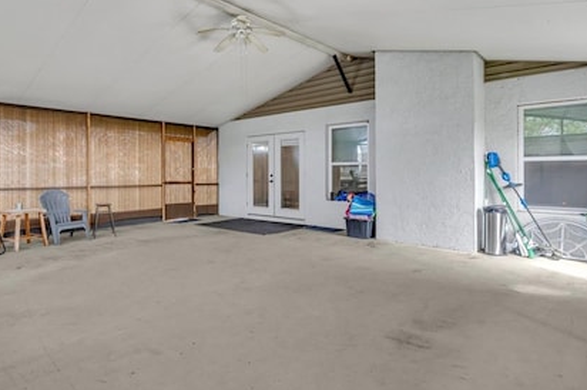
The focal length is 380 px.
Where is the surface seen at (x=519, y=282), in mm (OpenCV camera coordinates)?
(2346, 909, 4446)

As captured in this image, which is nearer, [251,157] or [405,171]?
[405,171]

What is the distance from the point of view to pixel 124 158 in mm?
8421

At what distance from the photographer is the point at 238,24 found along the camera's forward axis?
504 centimetres

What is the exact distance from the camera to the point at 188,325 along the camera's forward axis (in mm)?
2905

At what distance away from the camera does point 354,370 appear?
92.8 inches

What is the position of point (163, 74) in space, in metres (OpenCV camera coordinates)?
(-2.39, -2.20, 6.52)

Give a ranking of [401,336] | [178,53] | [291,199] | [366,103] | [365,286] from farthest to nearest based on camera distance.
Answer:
[291,199] → [366,103] → [178,53] → [365,286] → [401,336]

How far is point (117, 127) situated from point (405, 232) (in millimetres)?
6472

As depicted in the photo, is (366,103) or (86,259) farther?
(366,103)

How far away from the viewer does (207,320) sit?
300cm

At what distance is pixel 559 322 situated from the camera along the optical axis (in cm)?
332

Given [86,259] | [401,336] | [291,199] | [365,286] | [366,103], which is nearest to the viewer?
[401,336]

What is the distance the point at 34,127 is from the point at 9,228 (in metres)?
2.04

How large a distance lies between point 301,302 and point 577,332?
6.65 ft

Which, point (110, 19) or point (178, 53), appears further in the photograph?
point (178, 53)

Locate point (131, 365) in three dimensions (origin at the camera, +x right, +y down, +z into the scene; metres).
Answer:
(-1.00, 1.03, 2.26)

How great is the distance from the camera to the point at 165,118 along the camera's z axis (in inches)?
346

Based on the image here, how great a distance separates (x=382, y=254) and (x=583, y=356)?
304 centimetres

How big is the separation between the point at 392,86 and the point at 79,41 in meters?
4.87

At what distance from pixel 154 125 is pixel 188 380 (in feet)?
25.9

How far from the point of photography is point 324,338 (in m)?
2.80

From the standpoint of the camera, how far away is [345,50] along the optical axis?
685 cm
